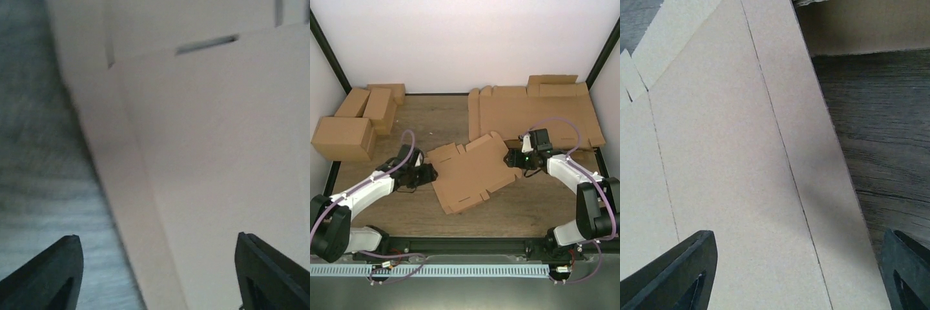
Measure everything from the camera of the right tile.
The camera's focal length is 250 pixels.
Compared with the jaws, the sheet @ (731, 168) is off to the left.
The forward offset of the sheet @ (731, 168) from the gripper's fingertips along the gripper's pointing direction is 7.7 centimetres.
